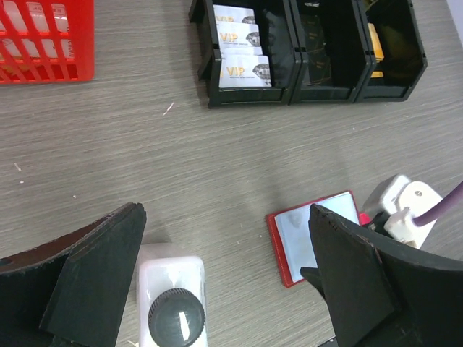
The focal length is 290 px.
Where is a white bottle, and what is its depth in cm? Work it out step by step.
Pixel: (171, 293)
Endpoints: (137, 296), (205, 294)
Apparent size = sqrt((205 - 137)**2 + (296 - 294)**2) = 68 px
True size ~ 4.5 cm
Distance from the camera = focal length * true size / apparent size = 290 * 4.5 / 68 = 19.2 cm
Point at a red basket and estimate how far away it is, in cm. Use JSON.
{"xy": [47, 35], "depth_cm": 23.9}
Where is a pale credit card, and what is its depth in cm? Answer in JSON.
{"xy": [241, 71], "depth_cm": 40.5}
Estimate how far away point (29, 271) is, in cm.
6.3
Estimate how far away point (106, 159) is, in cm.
34.5
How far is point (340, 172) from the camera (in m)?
0.458
